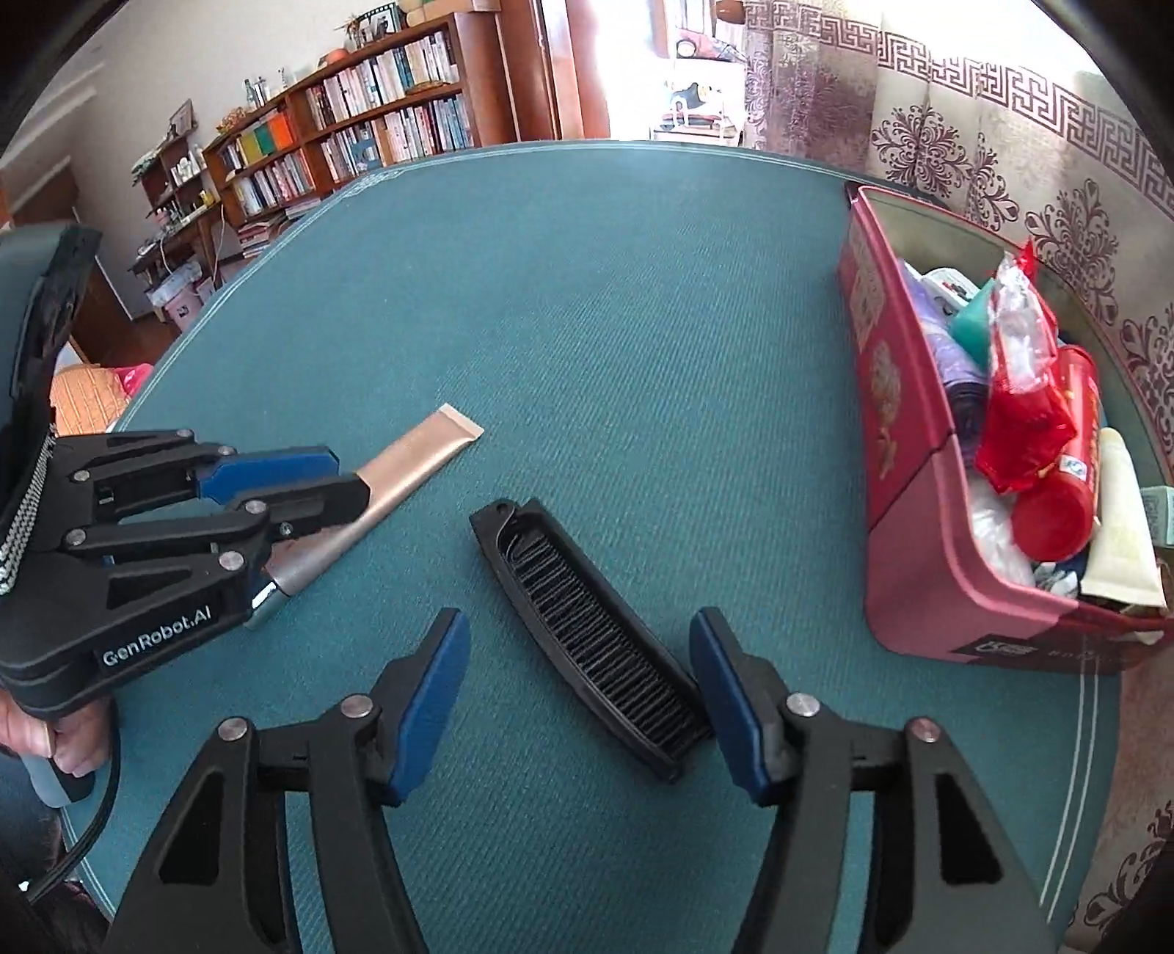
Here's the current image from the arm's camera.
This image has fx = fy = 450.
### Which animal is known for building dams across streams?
The beaver.

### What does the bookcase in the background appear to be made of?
The bookcase appears to be made of reddish-brown wood.

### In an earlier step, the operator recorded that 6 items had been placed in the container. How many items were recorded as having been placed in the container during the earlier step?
It was recorded that 6 items had been placed in the container.

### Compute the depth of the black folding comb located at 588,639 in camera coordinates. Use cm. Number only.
12.1

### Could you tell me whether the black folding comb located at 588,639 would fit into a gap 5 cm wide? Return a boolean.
True

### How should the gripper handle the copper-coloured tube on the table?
Grip it gently, without squeezing.

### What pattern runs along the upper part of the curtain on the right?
A band of dark, angular Greek key designs runs along the upper part of the curtain.

